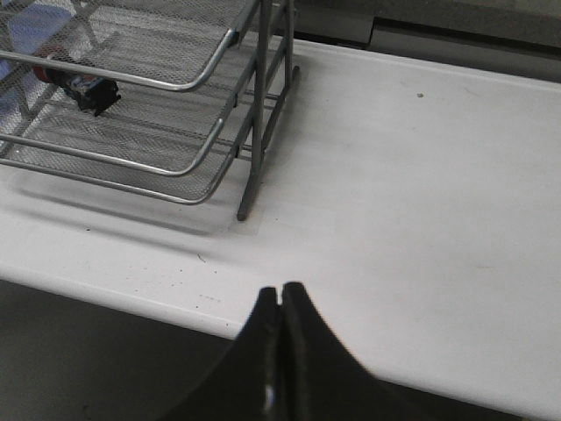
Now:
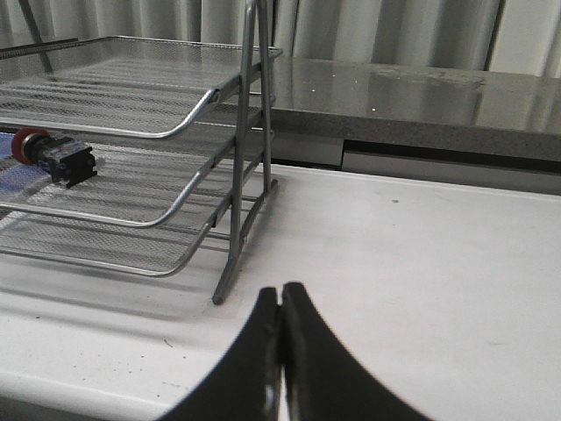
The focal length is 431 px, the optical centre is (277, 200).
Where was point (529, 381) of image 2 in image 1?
[503, 303]
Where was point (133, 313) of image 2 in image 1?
[169, 227]
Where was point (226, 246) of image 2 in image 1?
[248, 156]
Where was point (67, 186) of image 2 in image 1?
[94, 115]
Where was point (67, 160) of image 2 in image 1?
[92, 92]
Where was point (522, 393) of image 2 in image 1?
[495, 314]
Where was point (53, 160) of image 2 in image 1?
[78, 93]
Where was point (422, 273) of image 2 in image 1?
[432, 188]
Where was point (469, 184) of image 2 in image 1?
[502, 72]
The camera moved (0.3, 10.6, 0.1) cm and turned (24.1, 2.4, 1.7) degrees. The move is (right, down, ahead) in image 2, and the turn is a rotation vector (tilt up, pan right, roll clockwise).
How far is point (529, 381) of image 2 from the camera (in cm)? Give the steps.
In image 1: (503, 303)
Lens distortion: small
Corrected for the turn = (503, 303) rotated by (-24.1, -2.4, -1.7) degrees = (533, 517)
Parallax in y = 517 - 381 = 136 px
Pixels from centre = 517 - 200 = 317 px
Depth = (focal length * move down - pixels from centre * move ahead) / parallax = (431 * 10.6 - 317 * 0.1) / 136 = (4568.6 - 31.7) / 136 = 4536.9 / 136 = 33.4 cm
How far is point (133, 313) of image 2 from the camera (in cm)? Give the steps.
In image 1: (169, 227)
Lens distortion: small
Corrected for the turn = (169, 227) rotated by (-24.1, -2.4, -1.7) degrees = (138, 432)
Parallax in y = 432 - 313 = 119 px
Pixels from centre = 432 - 200 = 232 px
Depth = (focal length * move down - pixels from centre * move ahead) / parallax = (431 * 10.6 - 232 * 0.1) / 119 = (4568.6 - 23.2) / 119 = 4545.4 / 119 = 38.2 cm
